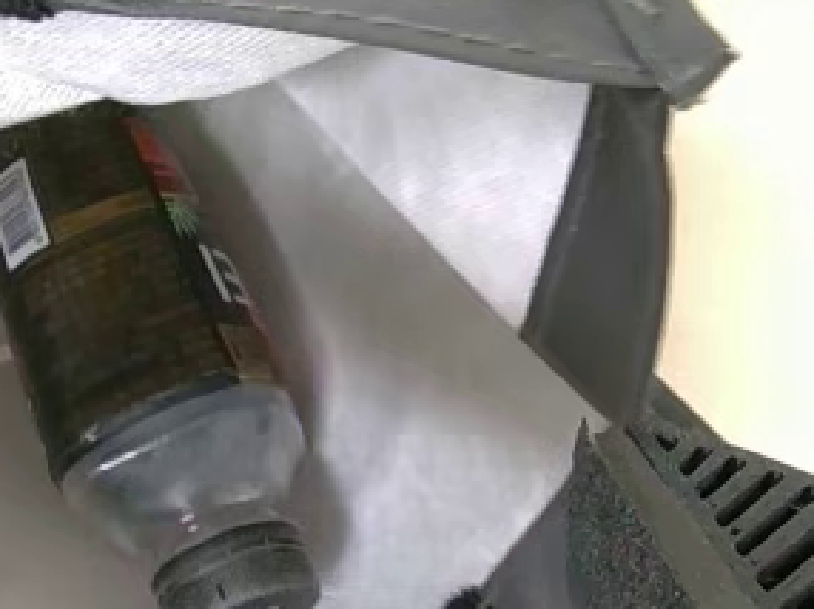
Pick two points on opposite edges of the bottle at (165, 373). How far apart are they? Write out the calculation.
True size ≈ 6.3 cm
Opposite edges: (37, 423), (263, 335)
Size in pixels = √((263 − 37)² + (423 − 335)²) = 243 px
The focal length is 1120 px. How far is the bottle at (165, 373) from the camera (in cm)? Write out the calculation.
Depth = focal length × true size ÷ size in pixels = 1120 × 6.3 ÷ 243 = 29.0 cm
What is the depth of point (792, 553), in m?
0.090
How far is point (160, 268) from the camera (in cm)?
29.2
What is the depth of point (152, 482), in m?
0.279
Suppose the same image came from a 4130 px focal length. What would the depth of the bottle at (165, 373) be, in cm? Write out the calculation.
Depth = focal length × true size ÷ size in pixels = 4130 × 6.3 ÷ 243 = 107.1 cm
